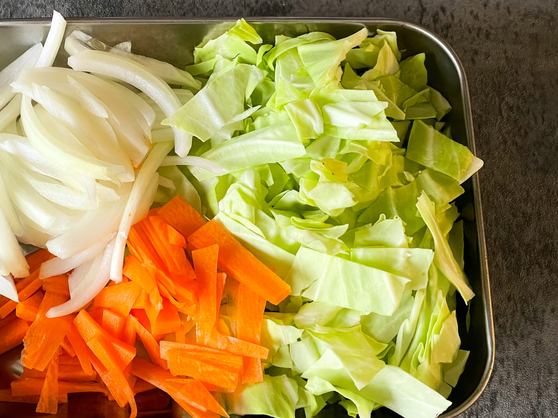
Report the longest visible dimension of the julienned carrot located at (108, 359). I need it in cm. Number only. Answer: 4.7
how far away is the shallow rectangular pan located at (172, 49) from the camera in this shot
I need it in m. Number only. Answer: 0.318
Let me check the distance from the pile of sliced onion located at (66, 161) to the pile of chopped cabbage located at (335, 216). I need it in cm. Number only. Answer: 11.0
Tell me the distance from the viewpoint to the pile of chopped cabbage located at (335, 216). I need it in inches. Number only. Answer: 11.1
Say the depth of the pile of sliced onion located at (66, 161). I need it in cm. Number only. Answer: 28.2
